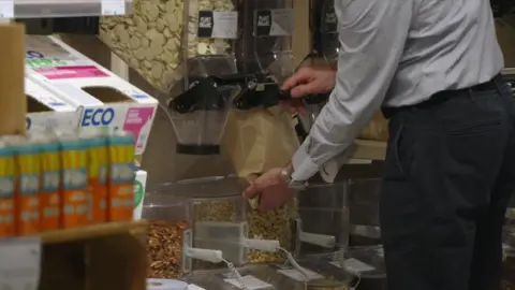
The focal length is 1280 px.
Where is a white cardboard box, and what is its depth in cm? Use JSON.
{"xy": [90, 88], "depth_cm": 255.4}
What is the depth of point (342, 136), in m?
2.734
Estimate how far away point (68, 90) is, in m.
2.431
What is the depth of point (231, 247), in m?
3.031
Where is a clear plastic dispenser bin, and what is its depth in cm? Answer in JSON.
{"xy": [212, 216], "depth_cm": 301.8}
